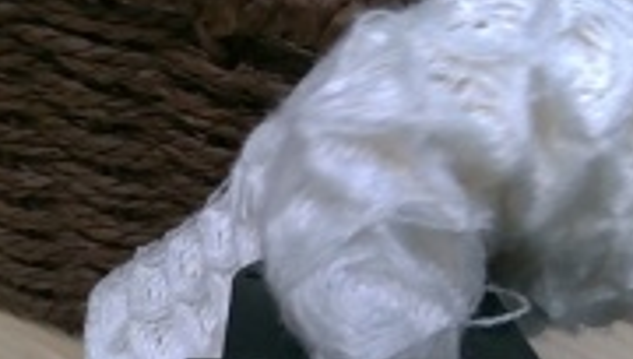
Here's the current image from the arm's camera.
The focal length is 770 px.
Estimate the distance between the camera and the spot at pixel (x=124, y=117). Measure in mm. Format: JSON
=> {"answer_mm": 142}
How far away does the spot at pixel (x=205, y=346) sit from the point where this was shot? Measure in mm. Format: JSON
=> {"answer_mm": 105}
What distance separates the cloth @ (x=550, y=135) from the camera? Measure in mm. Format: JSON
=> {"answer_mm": 81}
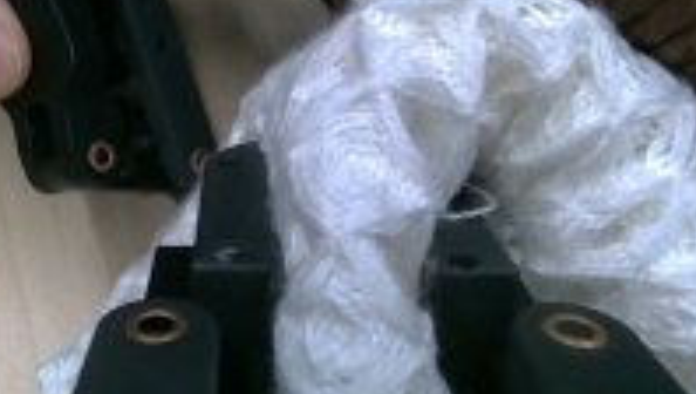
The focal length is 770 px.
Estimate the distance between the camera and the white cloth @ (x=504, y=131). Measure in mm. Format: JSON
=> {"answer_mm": 90}
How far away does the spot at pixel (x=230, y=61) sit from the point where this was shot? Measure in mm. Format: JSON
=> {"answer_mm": 213}
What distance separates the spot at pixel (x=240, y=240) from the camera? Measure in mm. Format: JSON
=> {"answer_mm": 80}
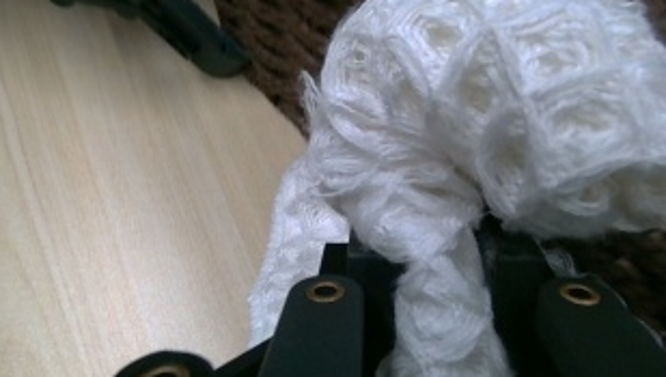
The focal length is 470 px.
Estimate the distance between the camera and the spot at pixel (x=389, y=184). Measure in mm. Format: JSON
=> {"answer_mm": 84}
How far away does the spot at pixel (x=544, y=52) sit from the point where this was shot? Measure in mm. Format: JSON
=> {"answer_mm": 65}
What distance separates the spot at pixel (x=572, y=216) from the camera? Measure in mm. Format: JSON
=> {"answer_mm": 70}
